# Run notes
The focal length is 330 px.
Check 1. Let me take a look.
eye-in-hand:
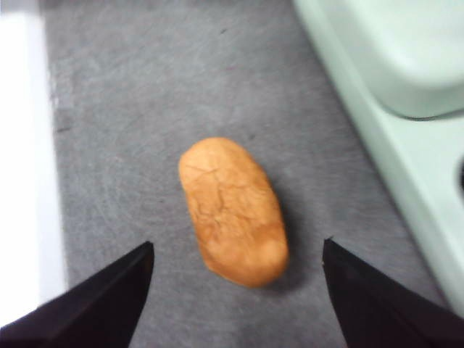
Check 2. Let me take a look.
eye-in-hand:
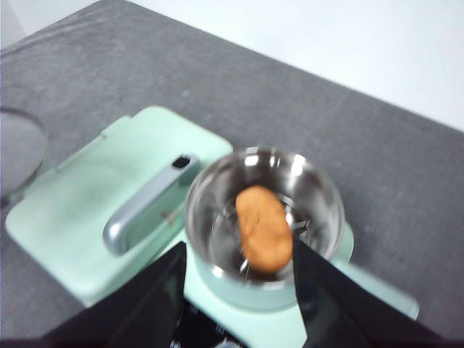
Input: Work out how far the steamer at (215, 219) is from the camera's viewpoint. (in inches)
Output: 14.3 in
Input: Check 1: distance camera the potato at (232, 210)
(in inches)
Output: 6.9 in
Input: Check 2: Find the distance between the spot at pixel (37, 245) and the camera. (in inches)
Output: 14.1 in
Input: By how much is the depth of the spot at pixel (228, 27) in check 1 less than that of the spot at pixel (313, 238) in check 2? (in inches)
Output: 2.0 in
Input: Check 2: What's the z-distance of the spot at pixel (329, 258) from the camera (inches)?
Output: 11.3 in
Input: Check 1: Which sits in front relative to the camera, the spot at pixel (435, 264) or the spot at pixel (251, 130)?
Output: the spot at pixel (435, 264)
